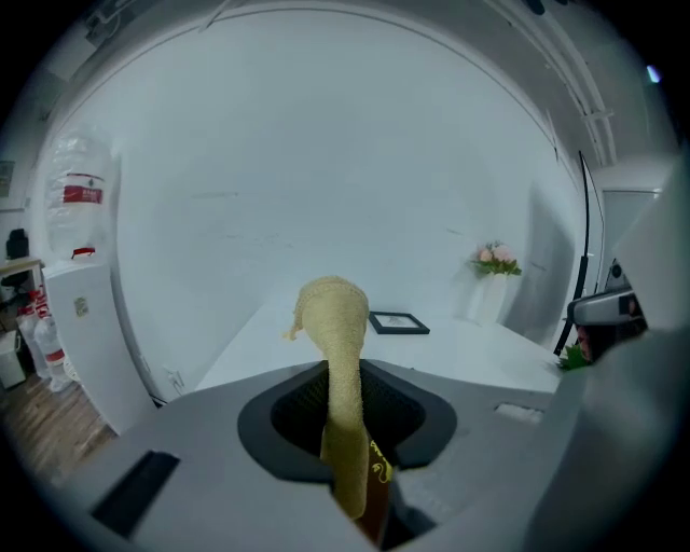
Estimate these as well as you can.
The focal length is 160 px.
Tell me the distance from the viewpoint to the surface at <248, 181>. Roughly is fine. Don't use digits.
Thirty-eight centimetres.
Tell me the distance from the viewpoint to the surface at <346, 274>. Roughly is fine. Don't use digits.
Forty-seven centimetres.
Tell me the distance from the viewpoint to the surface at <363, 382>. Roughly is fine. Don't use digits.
Nine centimetres.
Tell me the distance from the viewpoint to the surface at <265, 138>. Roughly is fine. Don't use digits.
Thirty-six centimetres.
